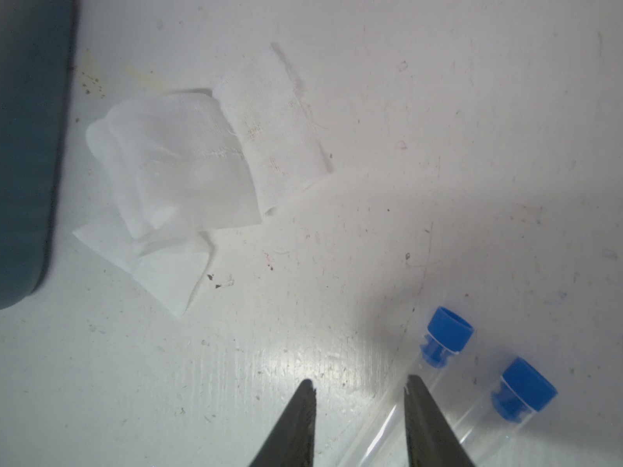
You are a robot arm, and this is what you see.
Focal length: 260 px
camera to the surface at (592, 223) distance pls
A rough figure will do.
0.09 meters

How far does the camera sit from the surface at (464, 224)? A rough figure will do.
0.10 meters

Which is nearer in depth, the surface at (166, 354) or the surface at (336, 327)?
The surface at (336, 327)

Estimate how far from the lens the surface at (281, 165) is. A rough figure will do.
0.13 meters

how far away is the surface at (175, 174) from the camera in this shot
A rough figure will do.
0.15 meters

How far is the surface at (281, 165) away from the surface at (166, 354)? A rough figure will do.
0.12 meters

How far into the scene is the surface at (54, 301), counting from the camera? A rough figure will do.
0.19 meters

